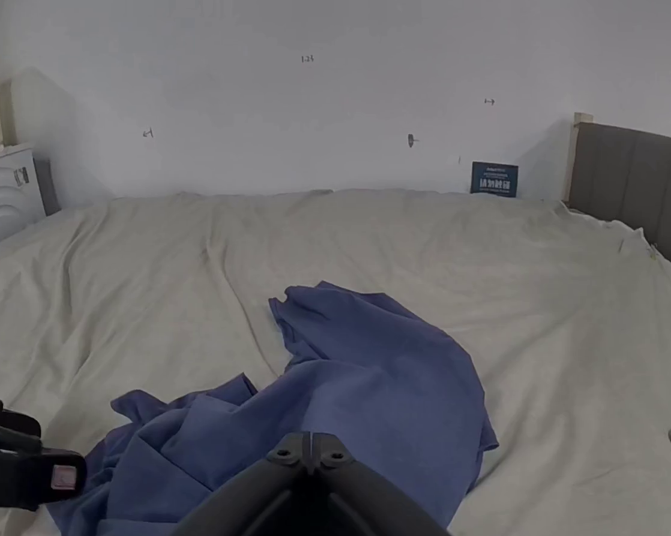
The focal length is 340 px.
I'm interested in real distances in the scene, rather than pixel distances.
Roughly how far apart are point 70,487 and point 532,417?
40.4 cm

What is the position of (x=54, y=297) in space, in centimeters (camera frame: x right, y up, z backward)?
(-49.4, -4.5, -46.4)

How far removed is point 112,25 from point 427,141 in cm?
130.7

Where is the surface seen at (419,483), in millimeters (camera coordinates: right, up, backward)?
(58, -141, -191)

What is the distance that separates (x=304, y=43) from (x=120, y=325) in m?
1.023

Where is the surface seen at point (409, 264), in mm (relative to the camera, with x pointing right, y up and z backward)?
(125, 6, -571)

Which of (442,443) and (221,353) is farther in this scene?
(221,353)

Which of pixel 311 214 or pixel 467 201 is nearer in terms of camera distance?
pixel 311 214

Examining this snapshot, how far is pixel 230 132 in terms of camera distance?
3.671 ft

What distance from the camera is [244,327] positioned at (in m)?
0.412

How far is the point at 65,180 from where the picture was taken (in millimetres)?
1230

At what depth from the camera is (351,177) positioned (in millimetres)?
1155

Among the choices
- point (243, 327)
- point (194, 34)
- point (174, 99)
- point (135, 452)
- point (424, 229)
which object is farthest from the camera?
point (174, 99)

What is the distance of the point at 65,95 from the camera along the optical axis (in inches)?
41.70

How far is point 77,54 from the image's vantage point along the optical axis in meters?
0.981

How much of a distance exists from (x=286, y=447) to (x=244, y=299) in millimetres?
393

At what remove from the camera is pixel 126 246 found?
672mm

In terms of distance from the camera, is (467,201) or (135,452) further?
(467,201)

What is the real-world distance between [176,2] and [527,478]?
5.003 ft

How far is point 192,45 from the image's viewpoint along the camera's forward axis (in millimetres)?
988

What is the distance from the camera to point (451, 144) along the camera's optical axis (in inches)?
42.47

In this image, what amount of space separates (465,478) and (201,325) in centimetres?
34.9

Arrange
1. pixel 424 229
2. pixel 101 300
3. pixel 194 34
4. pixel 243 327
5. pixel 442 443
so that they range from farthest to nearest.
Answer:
pixel 194 34
pixel 424 229
pixel 101 300
pixel 243 327
pixel 442 443
